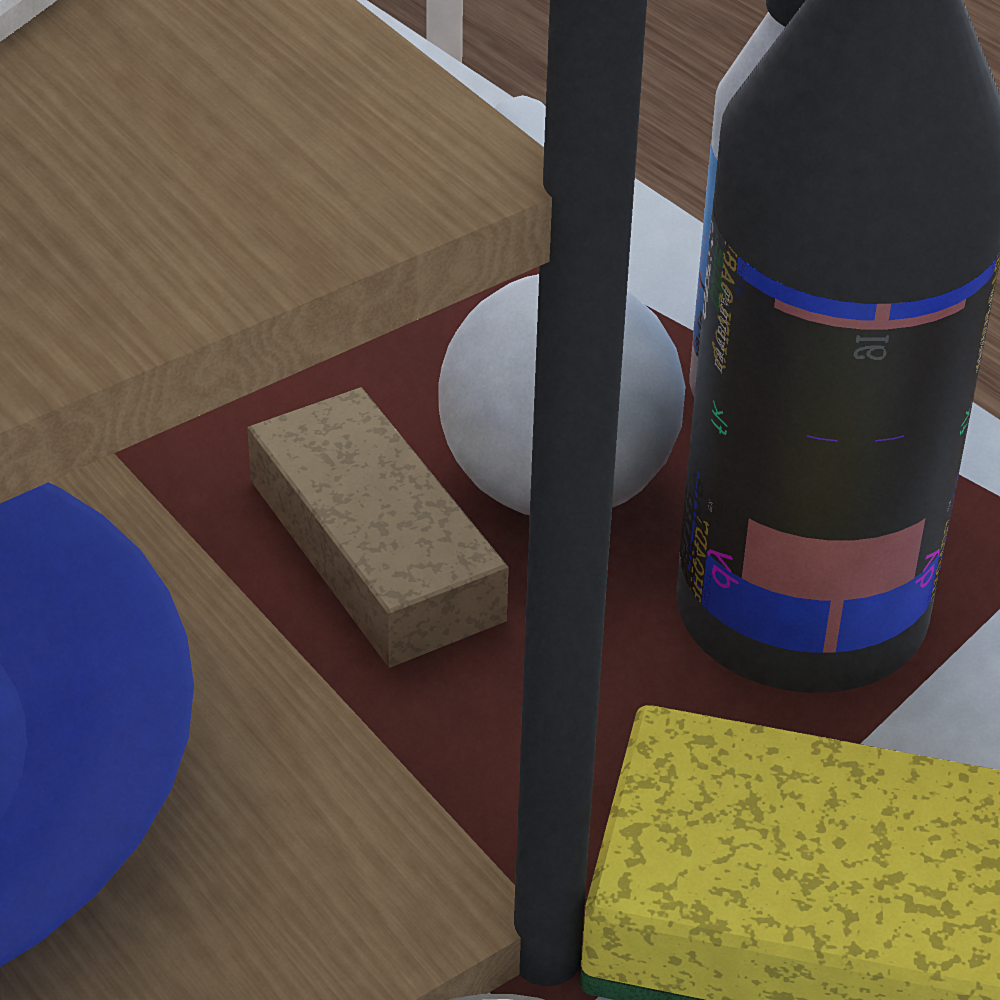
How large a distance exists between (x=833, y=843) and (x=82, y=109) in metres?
0.245

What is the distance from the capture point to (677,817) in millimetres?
580

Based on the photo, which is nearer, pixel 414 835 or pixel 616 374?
pixel 616 374

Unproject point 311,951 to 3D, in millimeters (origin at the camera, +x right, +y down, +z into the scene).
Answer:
(-43, 102, 572)

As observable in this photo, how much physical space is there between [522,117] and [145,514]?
215 mm

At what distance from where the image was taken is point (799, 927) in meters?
0.558

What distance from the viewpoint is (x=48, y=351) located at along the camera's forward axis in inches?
15.83

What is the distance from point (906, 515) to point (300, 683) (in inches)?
6.11

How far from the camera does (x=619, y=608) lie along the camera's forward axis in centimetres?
67.3

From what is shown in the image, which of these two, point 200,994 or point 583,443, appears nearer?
point 583,443

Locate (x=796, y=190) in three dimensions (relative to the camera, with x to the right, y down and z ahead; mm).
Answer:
(65, -68, 554)

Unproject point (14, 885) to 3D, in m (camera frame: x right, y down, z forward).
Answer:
(-0.109, 0.086, 0.568)

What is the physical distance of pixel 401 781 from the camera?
1.998ft

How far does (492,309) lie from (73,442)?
0.921ft

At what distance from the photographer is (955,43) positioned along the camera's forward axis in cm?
54.5

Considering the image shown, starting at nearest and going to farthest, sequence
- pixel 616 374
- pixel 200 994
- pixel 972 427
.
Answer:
pixel 616 374, pixel 200 994, pixel 972 427

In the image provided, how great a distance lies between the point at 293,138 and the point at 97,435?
0.248ft

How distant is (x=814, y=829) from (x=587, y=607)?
0.110 metres

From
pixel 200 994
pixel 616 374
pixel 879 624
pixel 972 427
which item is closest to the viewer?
pixel 616 374

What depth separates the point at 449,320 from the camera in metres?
0.761

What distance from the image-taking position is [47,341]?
0.404 meters

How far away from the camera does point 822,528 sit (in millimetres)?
612
